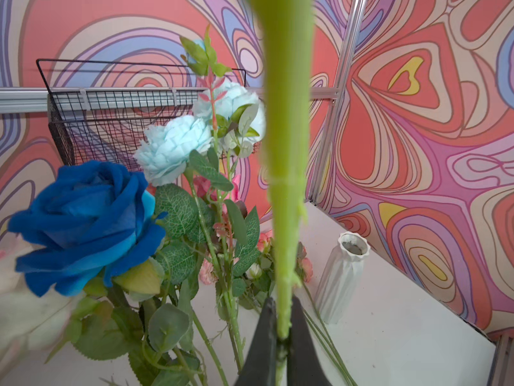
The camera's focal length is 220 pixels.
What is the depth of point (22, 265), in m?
0.102
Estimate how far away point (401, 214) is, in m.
0.738
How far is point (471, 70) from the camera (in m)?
0.519
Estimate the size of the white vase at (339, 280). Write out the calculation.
True span: about 23.8 cm
Edge pixels: (323, 320), (358, 234)
Apparent span = sqrt((358 - 323)^2 + (320 - 234)^2) = 93 px
